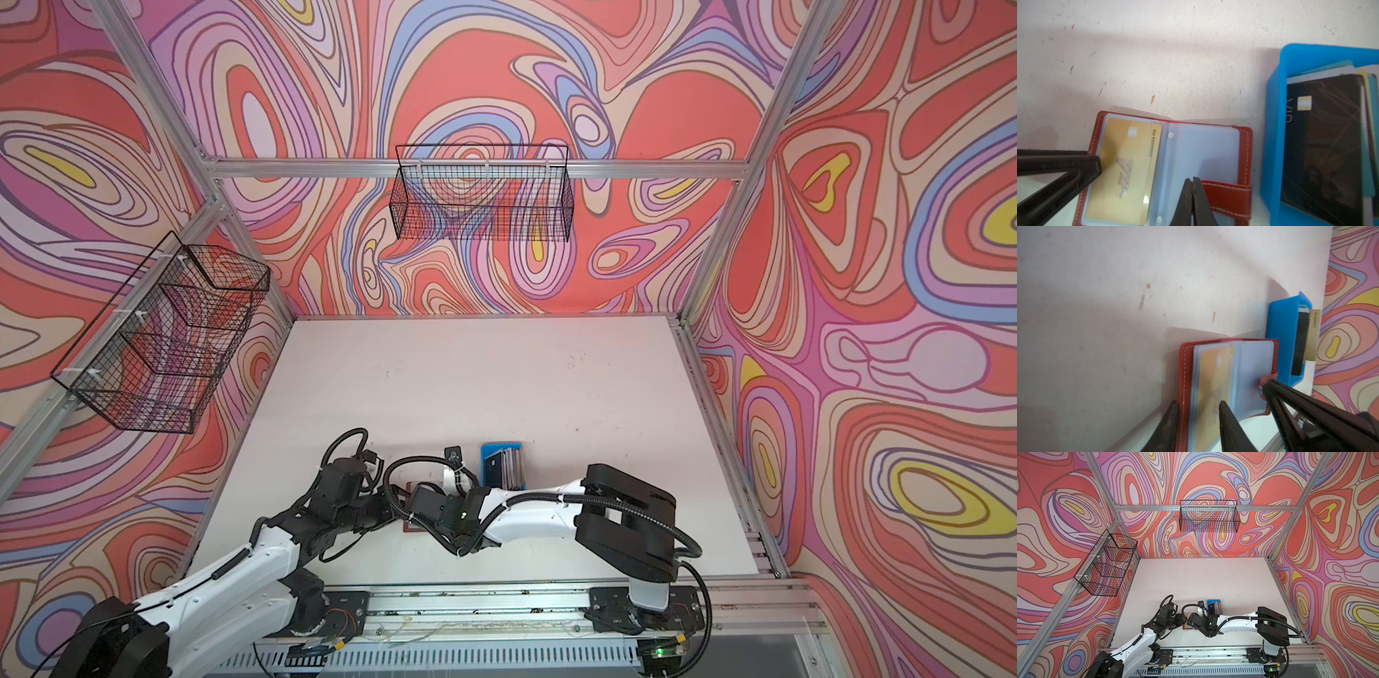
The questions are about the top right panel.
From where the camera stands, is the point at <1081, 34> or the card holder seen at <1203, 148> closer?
That's the card holder seen at <1203, 148>.
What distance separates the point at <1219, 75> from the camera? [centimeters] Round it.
Estimated at 14cm.
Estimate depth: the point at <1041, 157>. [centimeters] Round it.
That's 8cm.
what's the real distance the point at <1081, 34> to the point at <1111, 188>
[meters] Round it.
0.19m
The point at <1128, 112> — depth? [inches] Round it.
Roughly 6in from the viewpoint.
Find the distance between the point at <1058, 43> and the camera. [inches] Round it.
Roughly 7in.
